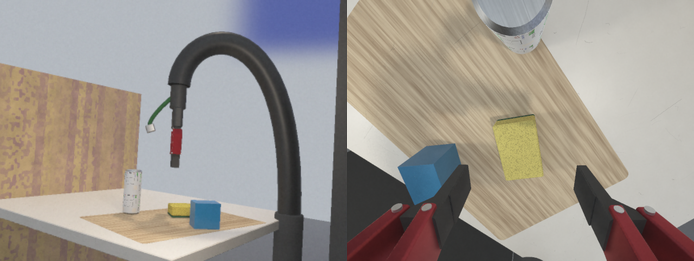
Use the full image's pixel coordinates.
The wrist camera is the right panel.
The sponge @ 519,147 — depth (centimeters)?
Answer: 24.3 centimeters.
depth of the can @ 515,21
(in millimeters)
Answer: The can @ 515,21 sits about 101 millimeters away.
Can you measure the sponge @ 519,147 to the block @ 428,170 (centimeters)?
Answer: 13.1 centimeters
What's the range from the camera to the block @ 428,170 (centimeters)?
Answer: Close to 22.6 centimeters.
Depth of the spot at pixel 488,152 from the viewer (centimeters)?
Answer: It's 28.7 centimeters away.
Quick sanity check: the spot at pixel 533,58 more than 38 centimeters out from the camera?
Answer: Nope
